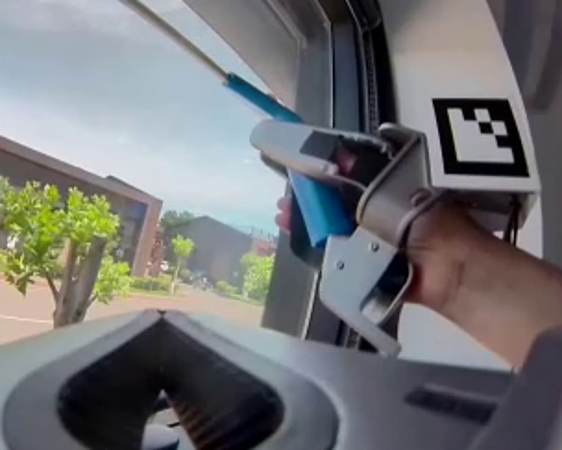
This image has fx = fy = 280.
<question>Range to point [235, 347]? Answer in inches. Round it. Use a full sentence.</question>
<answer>Measured from the camera, point [235, 347] is 3 in away.</answer>
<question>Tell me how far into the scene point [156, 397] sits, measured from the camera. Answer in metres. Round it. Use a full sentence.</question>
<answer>The z-distance from the camera to point [156, 397] is 0.10 m.</answer>
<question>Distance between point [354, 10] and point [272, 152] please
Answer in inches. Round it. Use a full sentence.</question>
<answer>The straight-line distance between point [354, 10] and point [272, 152] is 21 in.</answer>
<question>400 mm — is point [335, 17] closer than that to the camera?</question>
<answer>no</answer>
